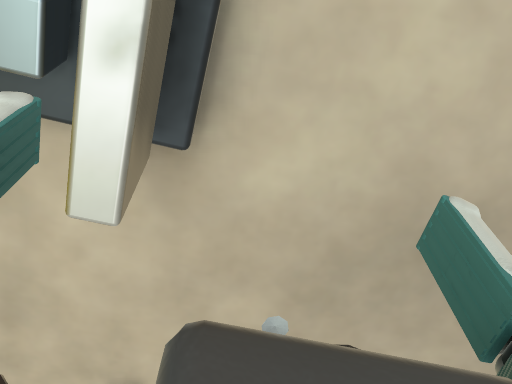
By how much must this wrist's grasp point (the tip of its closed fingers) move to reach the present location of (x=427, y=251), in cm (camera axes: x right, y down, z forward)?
(6.8, 2.8, 0.3)

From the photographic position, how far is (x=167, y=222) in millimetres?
446

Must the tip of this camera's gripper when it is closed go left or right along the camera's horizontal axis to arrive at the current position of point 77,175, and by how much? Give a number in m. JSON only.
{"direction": "left", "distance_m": 0.087}

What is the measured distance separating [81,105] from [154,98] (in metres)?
0.07

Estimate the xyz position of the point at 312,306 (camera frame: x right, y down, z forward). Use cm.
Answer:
(6.0, 12.1, 49.9)

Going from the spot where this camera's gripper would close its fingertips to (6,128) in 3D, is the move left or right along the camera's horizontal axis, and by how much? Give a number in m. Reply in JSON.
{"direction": "left", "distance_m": 0.068}

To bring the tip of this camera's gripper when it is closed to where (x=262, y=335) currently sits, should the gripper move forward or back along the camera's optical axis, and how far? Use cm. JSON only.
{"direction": "back", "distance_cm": 13.6}

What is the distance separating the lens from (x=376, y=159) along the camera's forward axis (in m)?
0.41

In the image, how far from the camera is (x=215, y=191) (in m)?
0.43

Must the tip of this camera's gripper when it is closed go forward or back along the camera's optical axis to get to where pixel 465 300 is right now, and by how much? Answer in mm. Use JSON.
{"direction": "back", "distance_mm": 25}

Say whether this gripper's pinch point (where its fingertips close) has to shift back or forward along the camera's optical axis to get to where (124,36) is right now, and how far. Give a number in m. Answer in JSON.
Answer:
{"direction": "forward", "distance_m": 0.035}

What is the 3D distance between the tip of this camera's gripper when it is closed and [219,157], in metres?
0.24

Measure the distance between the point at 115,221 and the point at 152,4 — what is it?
0.11 meters

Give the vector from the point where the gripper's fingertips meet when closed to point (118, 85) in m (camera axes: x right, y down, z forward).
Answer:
(-0.059, -0.044, 0.046)

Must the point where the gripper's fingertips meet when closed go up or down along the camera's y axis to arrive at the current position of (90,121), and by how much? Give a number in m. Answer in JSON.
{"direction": "up", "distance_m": 0.028}

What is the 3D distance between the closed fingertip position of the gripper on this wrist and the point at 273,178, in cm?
25.2

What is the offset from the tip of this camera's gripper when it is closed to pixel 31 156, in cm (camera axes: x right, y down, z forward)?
(-7.2, -0.7, -1.3)

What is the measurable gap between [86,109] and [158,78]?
0.07 meters

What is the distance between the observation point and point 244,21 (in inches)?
14.09

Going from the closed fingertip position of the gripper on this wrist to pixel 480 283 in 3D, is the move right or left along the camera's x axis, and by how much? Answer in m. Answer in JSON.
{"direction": "right", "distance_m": 0.072}
